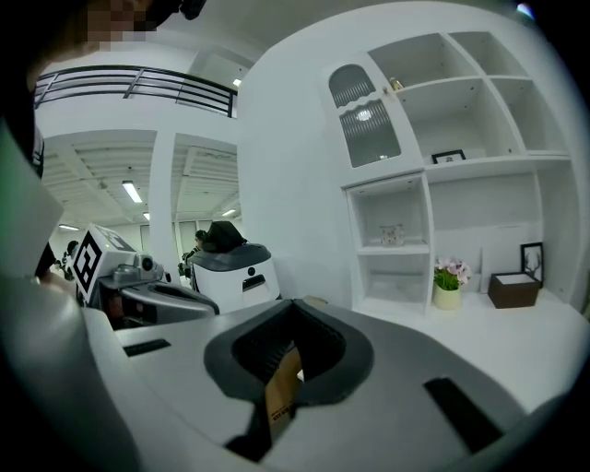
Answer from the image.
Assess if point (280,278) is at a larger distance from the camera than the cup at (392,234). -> Yes.
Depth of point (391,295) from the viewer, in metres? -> 0.542m.
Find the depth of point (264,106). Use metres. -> 1.166m.
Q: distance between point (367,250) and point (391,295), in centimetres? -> 28.1cm.
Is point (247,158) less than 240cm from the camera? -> Yes.
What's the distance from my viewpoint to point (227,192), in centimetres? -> 367.2cm.
